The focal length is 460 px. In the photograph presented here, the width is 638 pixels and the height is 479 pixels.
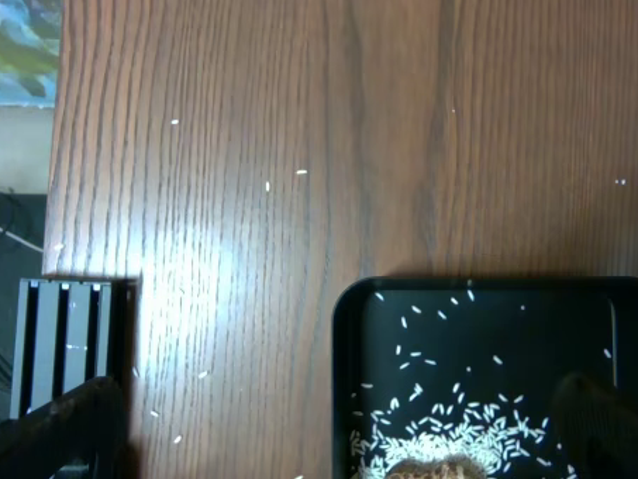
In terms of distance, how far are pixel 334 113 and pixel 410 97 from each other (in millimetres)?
51

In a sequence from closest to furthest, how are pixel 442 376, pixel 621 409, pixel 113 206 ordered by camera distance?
1. pixel 621 409
2. pixel 442 376
3. pixel 113 206

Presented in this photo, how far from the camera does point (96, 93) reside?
31.2cm

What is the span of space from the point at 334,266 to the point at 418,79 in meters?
0.134

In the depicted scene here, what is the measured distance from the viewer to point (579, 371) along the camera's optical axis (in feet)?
0.911

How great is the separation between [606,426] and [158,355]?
27.7 cm

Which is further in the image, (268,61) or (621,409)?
(268,61)

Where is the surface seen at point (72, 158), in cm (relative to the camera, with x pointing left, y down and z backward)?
(16.5, -5.4, -31.2)

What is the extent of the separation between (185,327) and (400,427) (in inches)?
5.98

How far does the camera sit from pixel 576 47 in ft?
0.944

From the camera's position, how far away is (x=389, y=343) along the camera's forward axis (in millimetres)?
287

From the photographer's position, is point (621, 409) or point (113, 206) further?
point (113, 206)

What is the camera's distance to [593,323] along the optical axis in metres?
0.278

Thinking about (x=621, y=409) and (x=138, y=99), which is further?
(x=138, y=99)

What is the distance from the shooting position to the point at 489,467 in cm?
27.8

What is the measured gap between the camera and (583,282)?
10.00 inches

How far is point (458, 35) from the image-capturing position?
0.294 metres

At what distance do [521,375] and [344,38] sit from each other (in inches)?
9.64

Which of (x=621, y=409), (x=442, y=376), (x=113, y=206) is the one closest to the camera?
(x=621, y=409)

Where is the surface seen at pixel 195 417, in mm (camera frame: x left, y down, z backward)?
(80, 115, -299)

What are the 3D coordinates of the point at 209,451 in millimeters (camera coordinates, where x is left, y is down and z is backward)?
(71, 137, -298)

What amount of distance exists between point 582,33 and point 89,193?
341 mm

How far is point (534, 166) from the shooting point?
0.942ft
